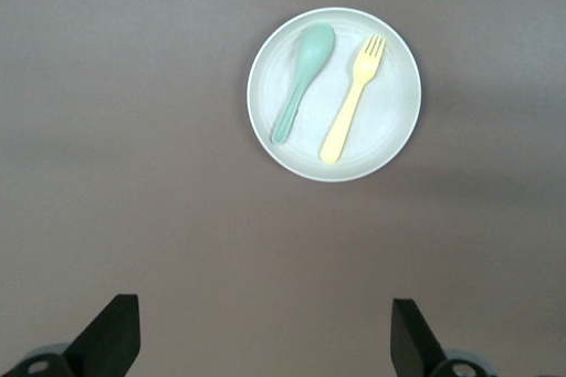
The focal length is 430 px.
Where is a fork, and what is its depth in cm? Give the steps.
Location: (367, 62)
Opposite edges: (326, 163), (377, 36)
Size in the image = √((377 − 326)² + (163 − 36)²) = 137 px
Real size ≈ 16.0 cm
Depth = focal length × real size ÷ size in the image = 430 × 16.0 ÷ 137 = 50.2 cm
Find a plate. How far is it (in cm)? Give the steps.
Location: (389, 105)
Opposite edges: (247, 95), (420, 95)
Size in the image = 420 − 247 = 173 px
Real size ≈ 20.1 cm
Depth = focal length × real size ÷ size in the image = 430 × 20.1 ÷ 173 = 50.0 cm
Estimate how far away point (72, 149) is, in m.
0.551
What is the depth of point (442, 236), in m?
0.552
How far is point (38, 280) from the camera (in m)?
0.600
